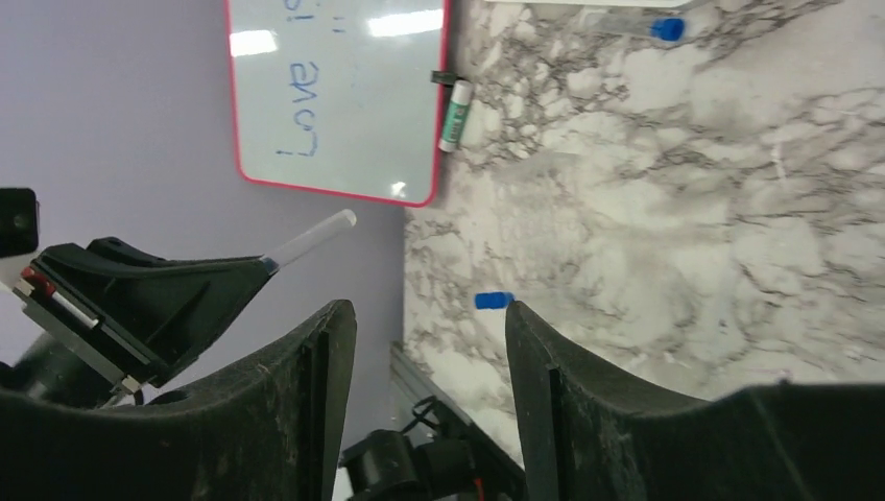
Check whether the blue cap at column 668, row 28 sits less than 0.42 meters away from the jaw tips. Answer in JSON. -> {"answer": true}
Measure the gap from the fingertips to the green glue stick. (Unit: m) Answer in JSON. -> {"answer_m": 0.400}
